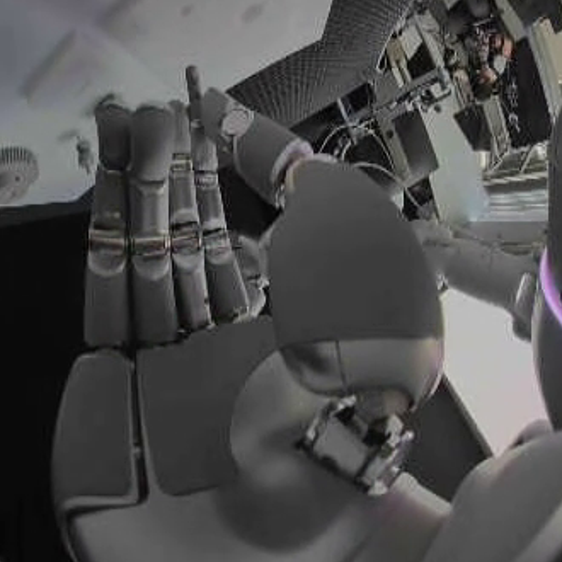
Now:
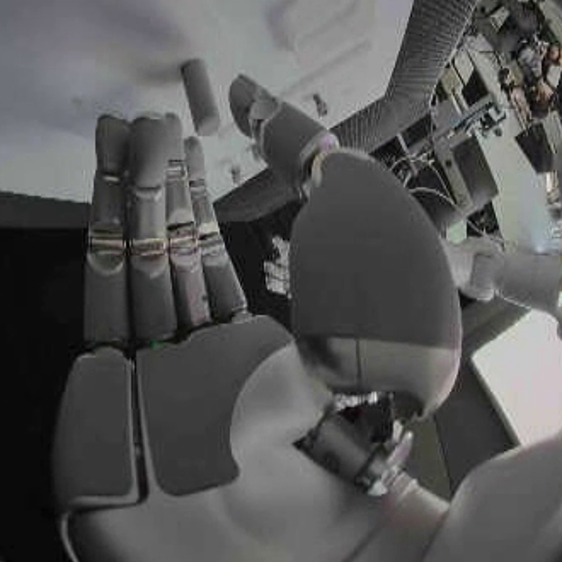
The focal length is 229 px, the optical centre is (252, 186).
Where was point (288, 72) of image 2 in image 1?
out of view
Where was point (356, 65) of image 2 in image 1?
out of view
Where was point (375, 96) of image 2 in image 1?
[307, 38]
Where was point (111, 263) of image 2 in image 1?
on the gripper
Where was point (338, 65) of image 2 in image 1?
out of view
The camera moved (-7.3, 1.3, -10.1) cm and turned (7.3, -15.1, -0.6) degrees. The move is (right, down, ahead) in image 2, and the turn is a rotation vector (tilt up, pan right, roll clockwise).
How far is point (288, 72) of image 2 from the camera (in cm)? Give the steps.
Match in image 1: out of view, so can't triangulate
Depth ≈ 19.8 cm
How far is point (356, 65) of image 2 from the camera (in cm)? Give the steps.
Match in image 1: out of view, so can't triangulate
Depth ≈ 23.1 cm
